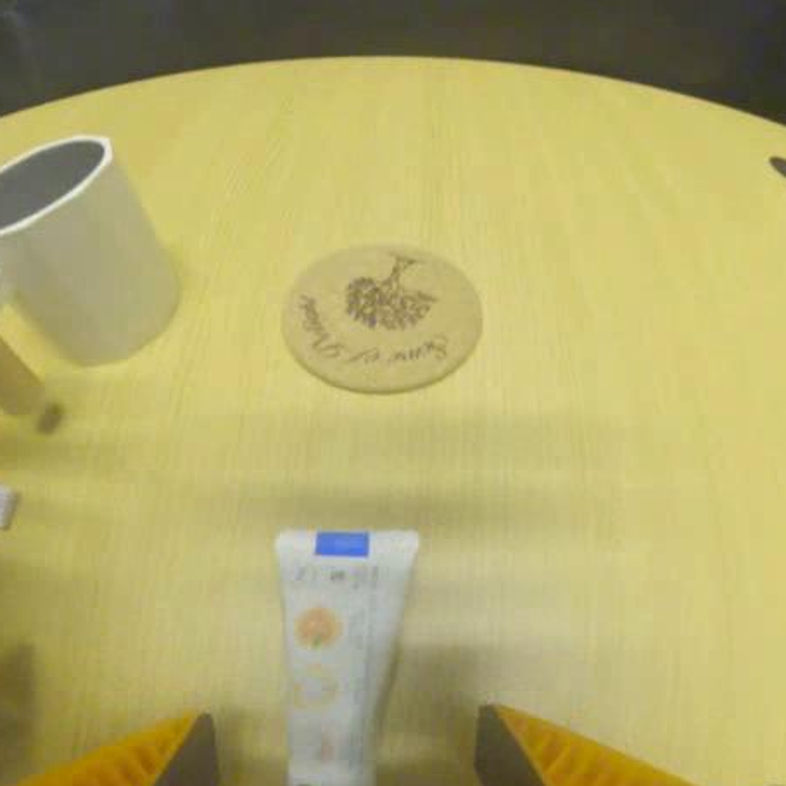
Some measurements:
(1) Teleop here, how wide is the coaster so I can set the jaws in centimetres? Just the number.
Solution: 8.8
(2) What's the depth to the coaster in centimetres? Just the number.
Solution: 23.5
